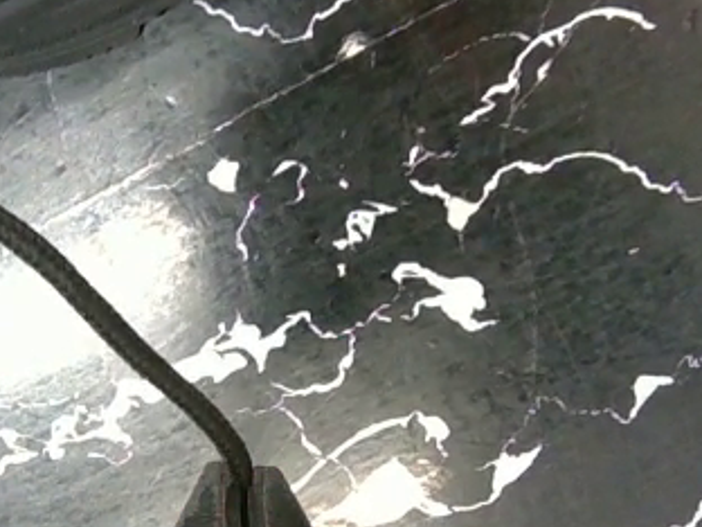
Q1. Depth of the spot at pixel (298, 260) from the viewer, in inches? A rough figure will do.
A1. 7 in from the camera.

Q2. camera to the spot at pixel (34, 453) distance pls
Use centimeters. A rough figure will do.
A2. It's roughly 19 cm from the lens.

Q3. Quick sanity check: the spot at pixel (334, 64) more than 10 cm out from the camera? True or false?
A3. True

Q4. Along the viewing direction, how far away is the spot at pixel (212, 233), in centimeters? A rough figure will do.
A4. Somewhere near 19 cm.

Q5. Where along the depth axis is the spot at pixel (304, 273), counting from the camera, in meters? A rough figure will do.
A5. The depth is 0.19 m.

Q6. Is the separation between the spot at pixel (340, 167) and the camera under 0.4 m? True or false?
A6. True

